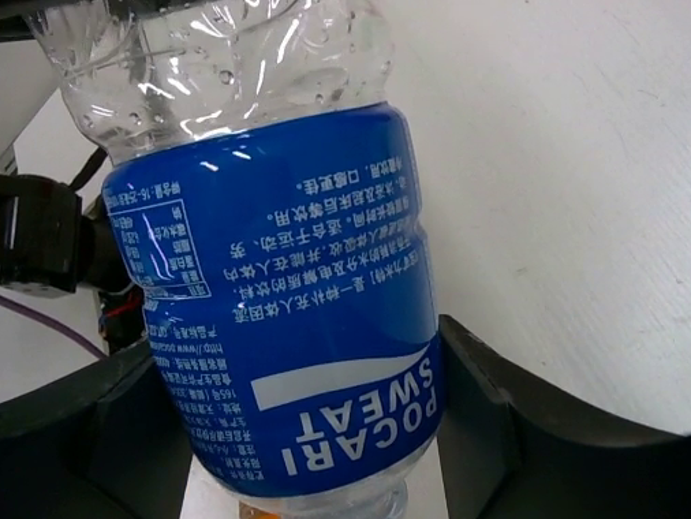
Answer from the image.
depth reading for the point at 260,411 (millimetres):
96
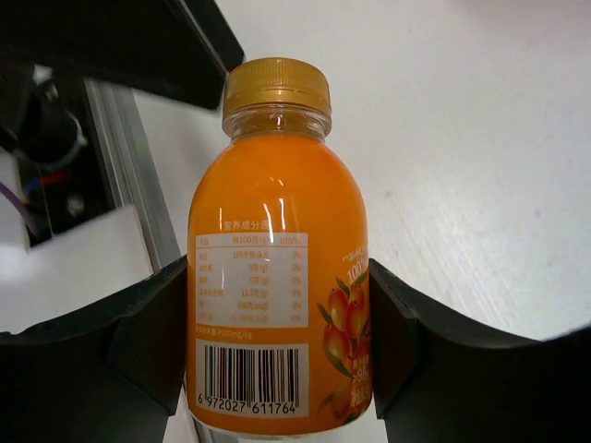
depth reading for the bottle at 278,305 (millimetres):
102
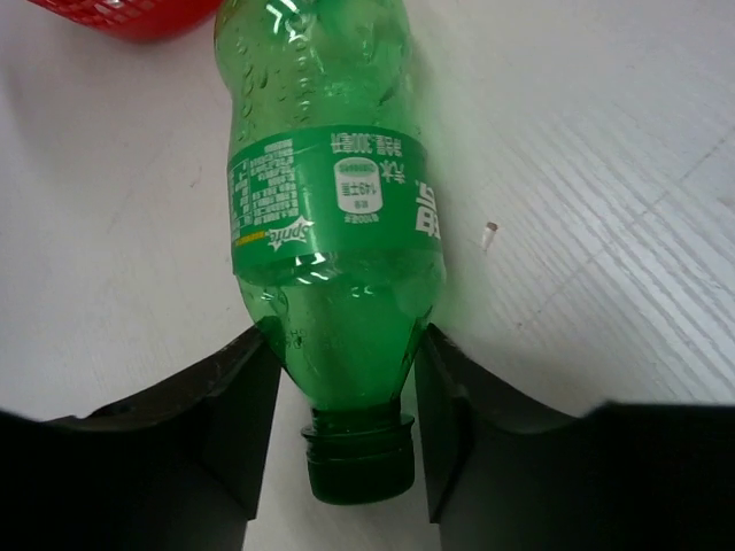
depth reading for the green bottle at 327,172 (millimetres):
116
